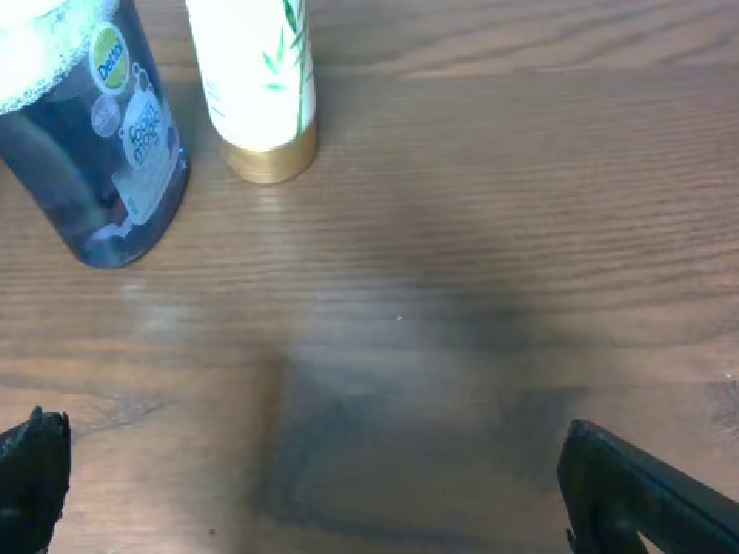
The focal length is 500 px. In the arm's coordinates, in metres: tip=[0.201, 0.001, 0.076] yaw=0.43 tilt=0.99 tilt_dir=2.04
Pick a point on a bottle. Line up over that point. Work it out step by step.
Bottle: pixel (45, 77)
Where the gripper would land: (330, 514)
Error right in the picture: about -0.082 m
Error up in the picture: about 0.110 m
Picture right, in the arm's axes = (cos(yaw), sin(yaw)) = (cos(0.43), sin(0.43)) = (0.909, 0.417)
Picture up, in the arm's axes = (-sin(yaw), cos(yaw)) = (-0.417, 0.909)
Move = error right * picture right + error up * picture up = -0.082 * (0.909, 0.417) + 0.110 * (-0.417, 0.909) = (-0.120, 0.066) m
New position = tip + move = (0.201, 0.001) + (-0.120, 0.066) = (0.081, 0.067) m
Length of the move = sqrt((-0.120)^2 + 0.066^2) = 0.137 m
Already lined up (within 0.02 m)? 0.137 >= 0.02, so no
